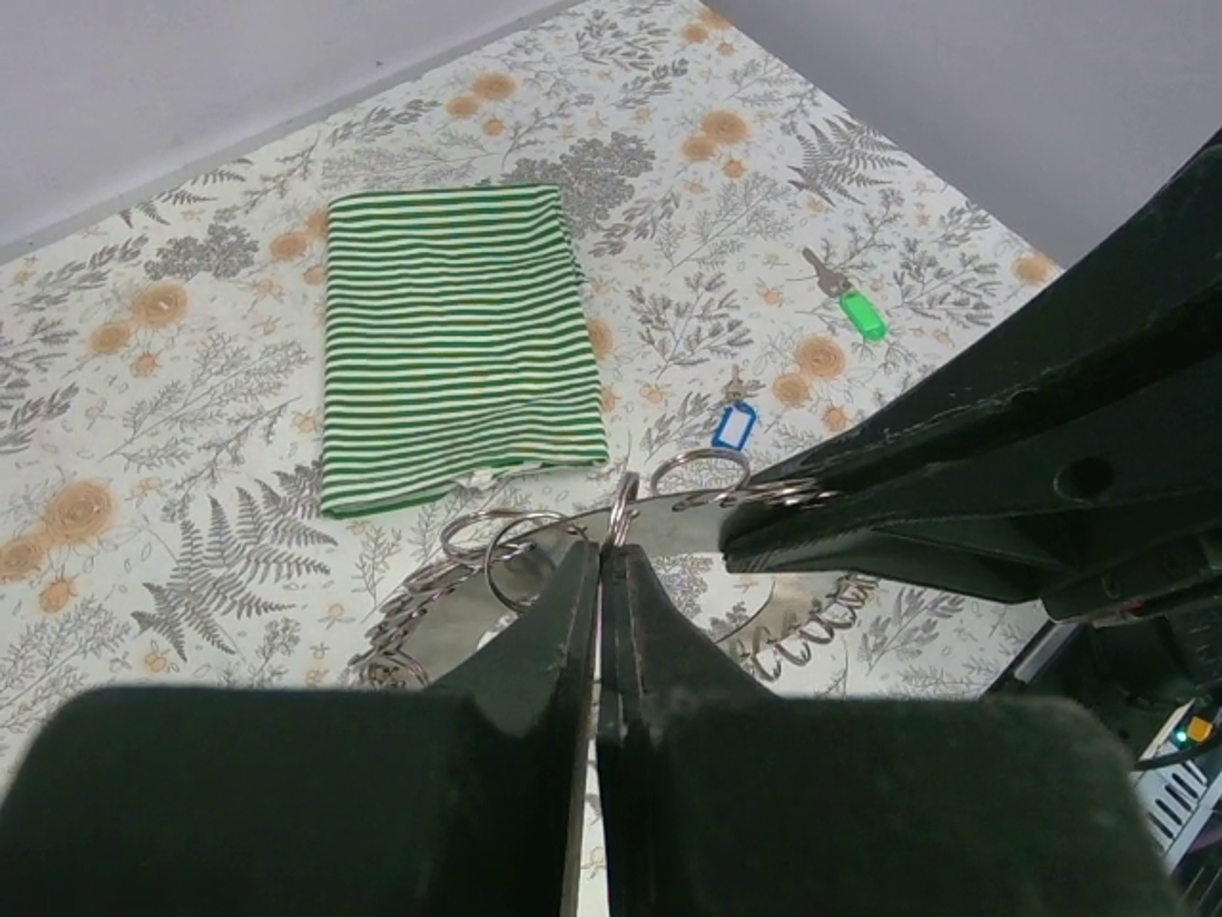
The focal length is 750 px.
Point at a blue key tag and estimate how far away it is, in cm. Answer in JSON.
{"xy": [739, 419], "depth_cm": 54.7}
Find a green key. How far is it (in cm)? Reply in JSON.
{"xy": [860, 310], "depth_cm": 60.0}
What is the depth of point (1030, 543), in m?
0.164
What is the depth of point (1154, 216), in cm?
12.5
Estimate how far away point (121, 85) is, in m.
0.565
